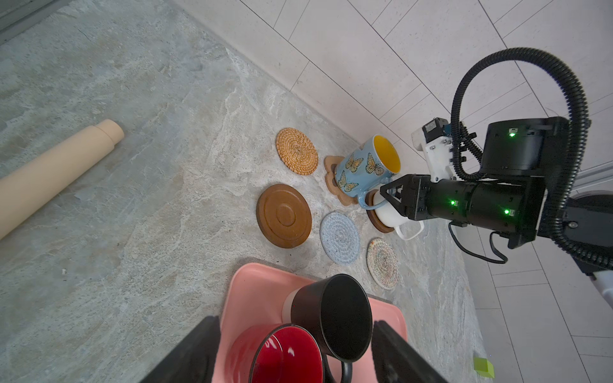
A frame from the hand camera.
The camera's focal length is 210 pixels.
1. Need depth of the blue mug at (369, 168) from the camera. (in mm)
423 mm
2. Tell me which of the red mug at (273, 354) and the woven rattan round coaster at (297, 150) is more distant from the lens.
The woven rattan round coaster
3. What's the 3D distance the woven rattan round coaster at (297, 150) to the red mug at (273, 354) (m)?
0.343 m
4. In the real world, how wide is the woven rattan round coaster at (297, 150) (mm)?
107 mm
